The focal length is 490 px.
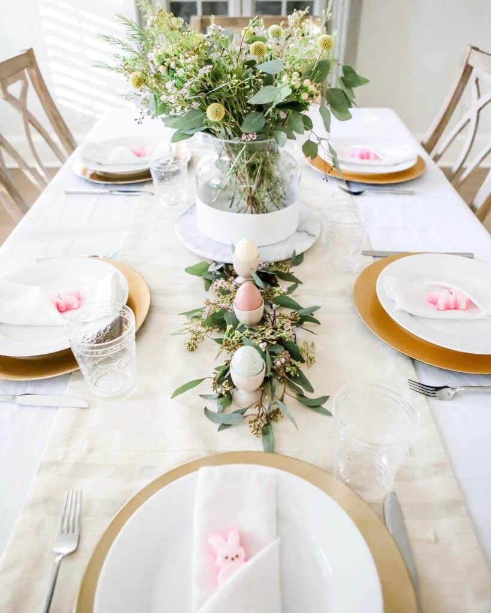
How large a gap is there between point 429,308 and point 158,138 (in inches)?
40.4

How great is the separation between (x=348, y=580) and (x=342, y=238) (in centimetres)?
64

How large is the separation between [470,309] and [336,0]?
2.51 m

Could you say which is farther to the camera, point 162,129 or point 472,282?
point 162,129

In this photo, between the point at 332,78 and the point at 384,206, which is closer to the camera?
the point at 384,206

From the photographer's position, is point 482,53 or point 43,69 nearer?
point 482,53

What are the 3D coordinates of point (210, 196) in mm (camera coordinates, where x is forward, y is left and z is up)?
(1014, 72, 229)

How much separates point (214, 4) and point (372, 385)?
2.84 m

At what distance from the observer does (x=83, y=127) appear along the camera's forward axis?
324 cm

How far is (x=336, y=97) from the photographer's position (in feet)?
2.85

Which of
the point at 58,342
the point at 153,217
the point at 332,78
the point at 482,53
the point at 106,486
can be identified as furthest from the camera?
the point at 332,78

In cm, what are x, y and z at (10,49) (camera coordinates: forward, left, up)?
(295, 141, 155)

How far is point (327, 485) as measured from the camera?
0.57 m

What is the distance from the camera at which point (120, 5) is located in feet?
9.18

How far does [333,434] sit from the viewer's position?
62cm

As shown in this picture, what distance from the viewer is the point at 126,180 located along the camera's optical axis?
131 centimetres

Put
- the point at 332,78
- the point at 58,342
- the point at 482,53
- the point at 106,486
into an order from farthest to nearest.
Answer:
the point at 332,78 > the point at 482,53 > the point at 58,342 > the point at 106,486

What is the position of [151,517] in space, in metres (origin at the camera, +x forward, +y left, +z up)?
(0.52, 0.10, -0.23)

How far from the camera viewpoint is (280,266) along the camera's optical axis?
3.14 feet

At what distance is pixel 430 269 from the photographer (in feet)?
3.05

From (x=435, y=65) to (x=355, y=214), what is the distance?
95.6 inches

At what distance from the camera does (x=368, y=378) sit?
75 cm

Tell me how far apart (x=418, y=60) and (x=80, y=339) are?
2945mm
